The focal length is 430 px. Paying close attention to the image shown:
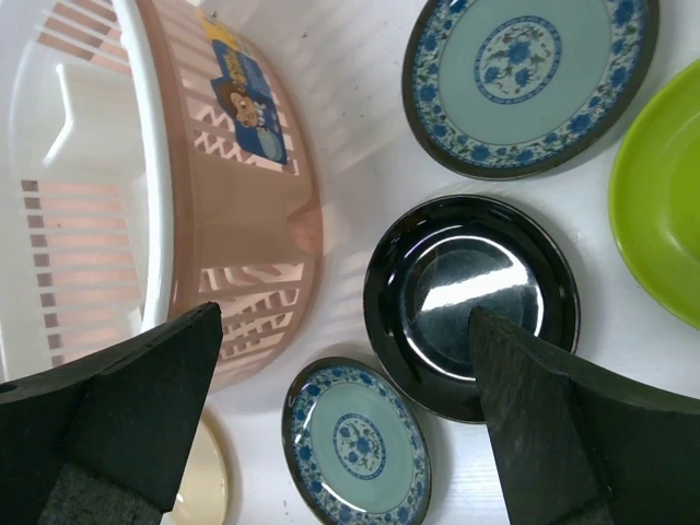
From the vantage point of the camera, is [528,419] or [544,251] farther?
[544,251]

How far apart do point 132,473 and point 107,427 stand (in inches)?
0.66

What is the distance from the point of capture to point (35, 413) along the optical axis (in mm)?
65

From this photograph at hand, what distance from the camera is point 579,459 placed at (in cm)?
7.3

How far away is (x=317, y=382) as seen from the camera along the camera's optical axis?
1.225 ft

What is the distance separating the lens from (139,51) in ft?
0.775

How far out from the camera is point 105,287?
0.478 m

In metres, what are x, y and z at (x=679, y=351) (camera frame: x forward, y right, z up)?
(0.226, 0.171, -0.049)

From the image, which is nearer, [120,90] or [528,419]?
[528,419]

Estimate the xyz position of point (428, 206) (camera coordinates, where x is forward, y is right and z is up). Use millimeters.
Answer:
(294, 47, 36)

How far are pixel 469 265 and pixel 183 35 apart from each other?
0.805 ft

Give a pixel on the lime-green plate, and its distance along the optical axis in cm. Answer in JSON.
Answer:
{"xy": [662, 219], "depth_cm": 22.5}

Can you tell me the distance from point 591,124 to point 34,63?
0.523 metres

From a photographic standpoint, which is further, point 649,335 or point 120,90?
point 120,90

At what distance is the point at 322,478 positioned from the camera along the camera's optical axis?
377 mm

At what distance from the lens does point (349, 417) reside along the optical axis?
0.359 metres

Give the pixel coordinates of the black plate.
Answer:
[470, 301]

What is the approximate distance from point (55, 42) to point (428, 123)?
1.302 ft

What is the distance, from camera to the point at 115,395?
86 millimetres
